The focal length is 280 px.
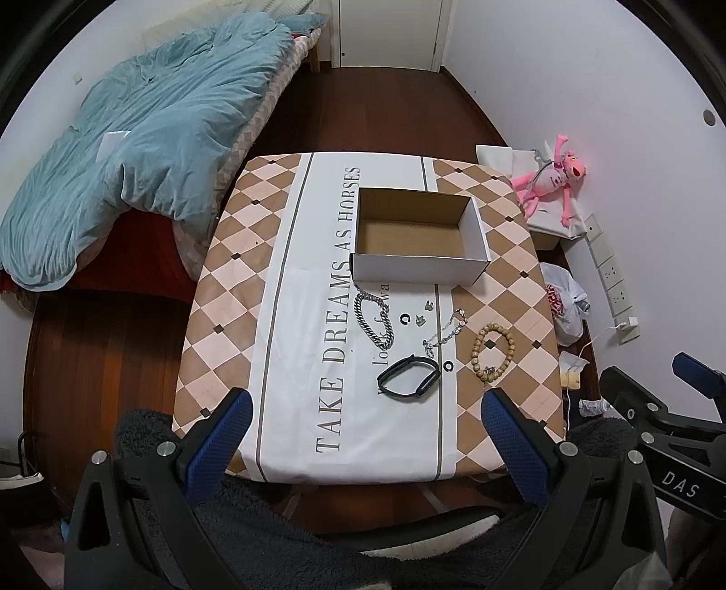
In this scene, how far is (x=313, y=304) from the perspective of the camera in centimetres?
37.8

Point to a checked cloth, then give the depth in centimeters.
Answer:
[236, 291], 38.3 centimeters

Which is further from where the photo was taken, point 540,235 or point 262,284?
point 540,235

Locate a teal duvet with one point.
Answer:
[136,136]

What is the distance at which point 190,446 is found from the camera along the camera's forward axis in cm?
6.7

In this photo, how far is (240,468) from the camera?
29.2 cm

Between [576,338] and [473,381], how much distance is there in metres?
0.704

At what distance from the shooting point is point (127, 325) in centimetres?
80.5

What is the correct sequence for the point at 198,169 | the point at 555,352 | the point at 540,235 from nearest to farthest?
the point at 555,352, the point at 198,169, the point at 540,235

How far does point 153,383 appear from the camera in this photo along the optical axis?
0.737m

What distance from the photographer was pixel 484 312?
381 millimetres

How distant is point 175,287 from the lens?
22.37 inches

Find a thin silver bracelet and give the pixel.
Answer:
(447,329)

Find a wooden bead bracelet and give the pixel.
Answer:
(495, 352)

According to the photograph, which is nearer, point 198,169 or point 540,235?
point 198,169

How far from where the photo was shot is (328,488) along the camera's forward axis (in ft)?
2.110

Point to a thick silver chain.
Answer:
(375,318)

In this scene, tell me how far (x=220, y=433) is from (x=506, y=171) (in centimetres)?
114.6

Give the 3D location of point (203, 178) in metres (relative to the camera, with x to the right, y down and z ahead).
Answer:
(-0.293, -0.237, 0.406)

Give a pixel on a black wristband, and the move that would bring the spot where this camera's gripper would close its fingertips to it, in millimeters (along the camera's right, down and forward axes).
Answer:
(409, 377), offset (56, 52, 213)

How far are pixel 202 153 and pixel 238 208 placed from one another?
0.458 ft

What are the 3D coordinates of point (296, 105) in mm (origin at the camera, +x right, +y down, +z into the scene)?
(-434, -1276, 1375)

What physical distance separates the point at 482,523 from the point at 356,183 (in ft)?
1.960
